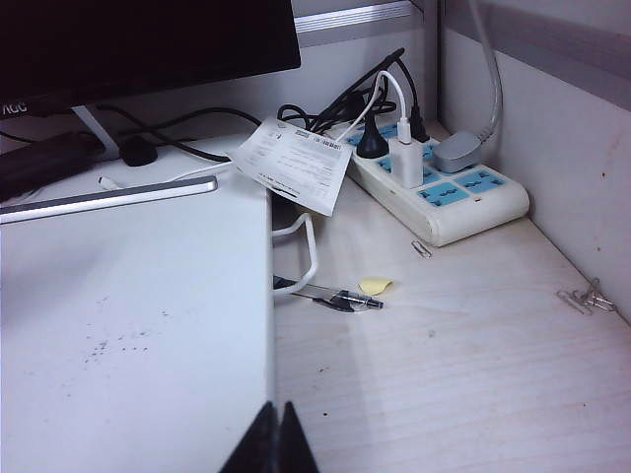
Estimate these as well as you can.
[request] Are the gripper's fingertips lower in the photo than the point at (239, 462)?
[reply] No
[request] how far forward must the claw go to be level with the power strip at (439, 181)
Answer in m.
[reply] Around 0.331 metres
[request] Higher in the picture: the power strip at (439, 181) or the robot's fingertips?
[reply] The power strip at (439, 181)
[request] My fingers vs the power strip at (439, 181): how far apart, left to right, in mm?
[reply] Right by 114 millimetres
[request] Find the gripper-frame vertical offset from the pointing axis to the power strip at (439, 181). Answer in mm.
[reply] Down by 98 millimetres
